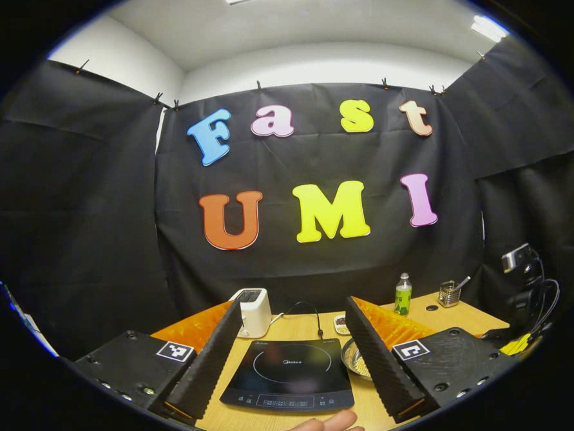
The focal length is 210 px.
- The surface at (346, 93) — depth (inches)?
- 37 in
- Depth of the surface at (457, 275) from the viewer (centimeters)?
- 71 cm
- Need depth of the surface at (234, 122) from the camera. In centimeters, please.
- 94 cm
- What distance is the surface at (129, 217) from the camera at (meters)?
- 0.75 m
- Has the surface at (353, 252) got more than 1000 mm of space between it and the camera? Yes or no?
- no
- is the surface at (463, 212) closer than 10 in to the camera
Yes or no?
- no
